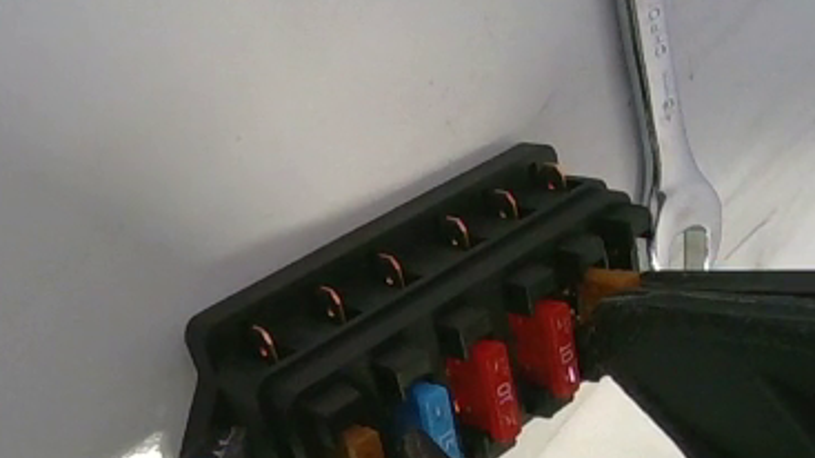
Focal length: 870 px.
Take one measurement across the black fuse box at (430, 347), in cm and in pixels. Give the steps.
Physical span ≈ 5.1 cm
Endpoints: (346, 235), (507, 448)
Apparent span = √((507 − 346)² + (448 − 235)²) = 267 px
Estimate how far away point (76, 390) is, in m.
0.150
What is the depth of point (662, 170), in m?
0.227
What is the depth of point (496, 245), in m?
0.171
